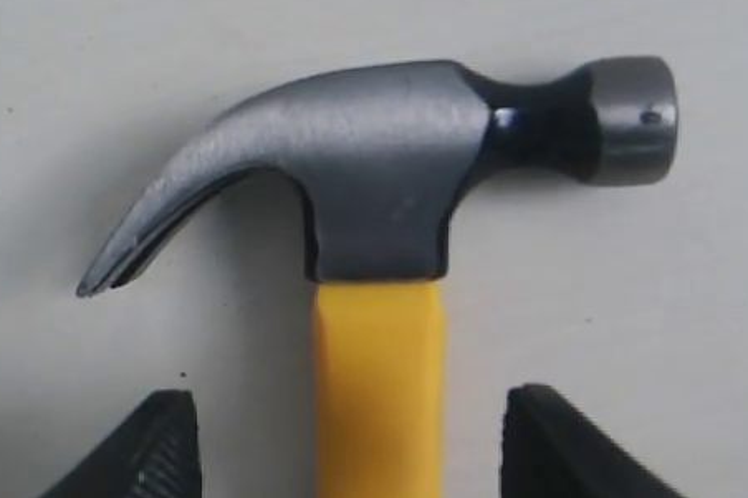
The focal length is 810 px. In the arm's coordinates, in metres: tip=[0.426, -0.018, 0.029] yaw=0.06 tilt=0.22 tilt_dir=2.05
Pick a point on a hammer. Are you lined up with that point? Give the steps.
Hammer: pixel (378, 287)
Spot straight below the gripper: (364, 379)
Gap right in the picture: about 0.002 m
Gap up in the picture: about 0.017 m
Picture right, in the arm's axes = (cos(yaw), sin(yaw)) = (cos(0.06), sin(0.06)) = (0.998, 0.060)
Picture up, in the arm's axes = (-sin(yaw), cos(yaw)) = (-0.060, 0.998)
Move = gap right * picture right + gap up * picture up = 0.002 * (0.998, 0.060) + 0.017 * (-0.060, 0.998) = (0.001, 0.017) m
Goal = tip + move = (0.426, -0.018) + (0.001, 0.017) = (0.427, -0.001) m
Length of the move = sqrt(0.001^2 + 0.017^2) = 0.017 m
Lined up (within 0.02 m)? 0.017 < 0.02, so yes
